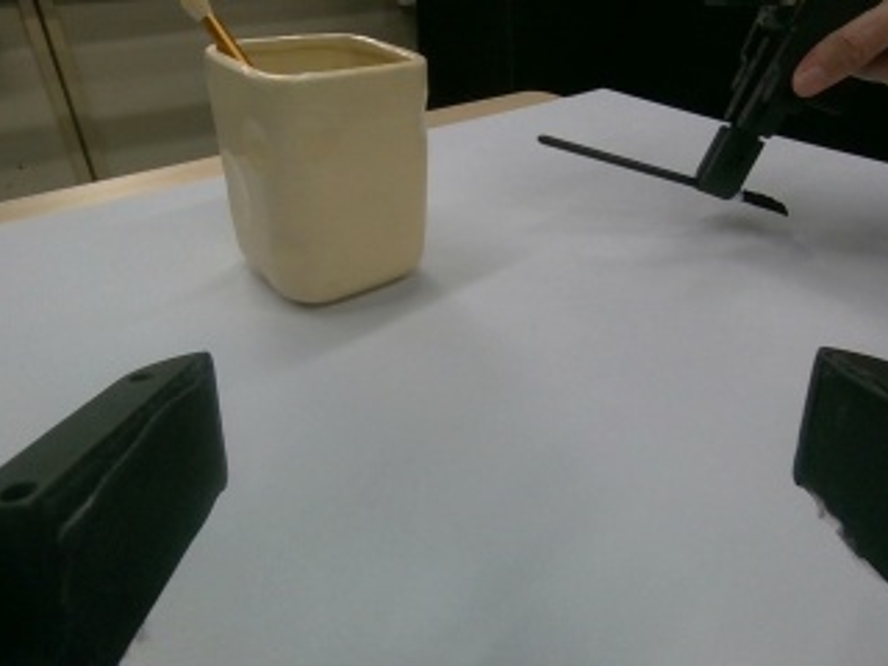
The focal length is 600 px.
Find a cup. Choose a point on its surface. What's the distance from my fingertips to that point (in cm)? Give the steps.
Where the fingertips would meet: pixel (502, 373), depth: about 11.4 cm
Cup: pixel (317, 165), depth: about 25.3 cm
Ahead = object depth - fingertip depth = 25.3 - 11.4 = 13.9 cm
Right of the fingertips: about -6.6 cm
Down from the fingertips: about -7.8 cm
Total distance = sqrt(ahead^2 + right^2 + down^2) = sqrt(13.9^2 + (-6.6)^2 + (-7.8)^2) = 17.3 cm
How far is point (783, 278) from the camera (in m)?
0.34
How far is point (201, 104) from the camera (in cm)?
143.6
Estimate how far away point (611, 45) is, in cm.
126.0
